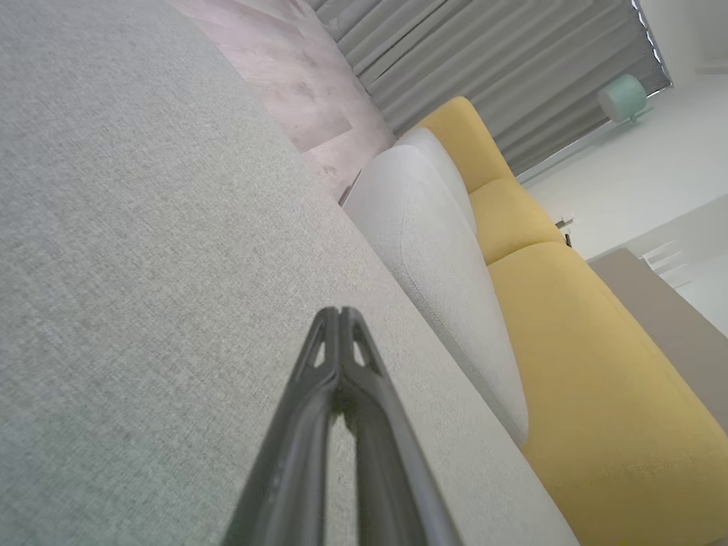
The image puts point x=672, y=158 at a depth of 2.19 meters.
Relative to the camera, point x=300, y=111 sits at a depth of 1.63 meters.
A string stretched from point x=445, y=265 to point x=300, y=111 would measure 1.19 meters.
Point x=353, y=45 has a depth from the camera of 3.30 meters.
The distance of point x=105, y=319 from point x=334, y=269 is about 0.18 meters.
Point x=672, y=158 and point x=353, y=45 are 2.54 meters apart.
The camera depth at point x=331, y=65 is 2.68 meters.
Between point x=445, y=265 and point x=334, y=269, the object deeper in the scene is point x=445, y=265.
